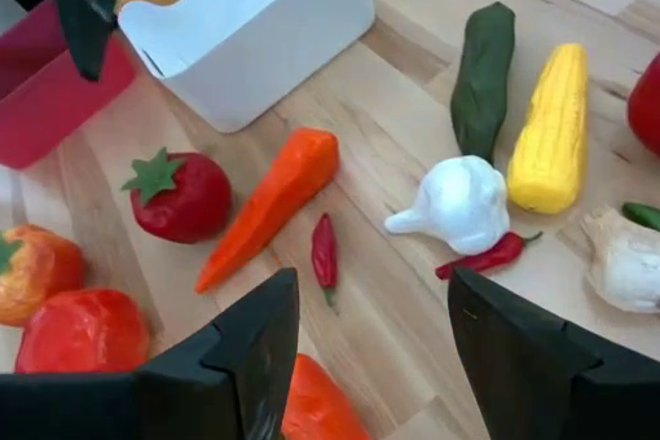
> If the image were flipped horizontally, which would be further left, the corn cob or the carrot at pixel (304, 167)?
The corn cob
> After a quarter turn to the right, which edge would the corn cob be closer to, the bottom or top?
Bottom
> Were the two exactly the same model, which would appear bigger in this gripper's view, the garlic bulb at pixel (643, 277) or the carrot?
The garlic bulb
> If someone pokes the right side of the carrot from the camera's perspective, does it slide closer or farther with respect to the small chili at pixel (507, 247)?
Farther
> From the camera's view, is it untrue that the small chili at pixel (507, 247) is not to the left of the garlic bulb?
Yes
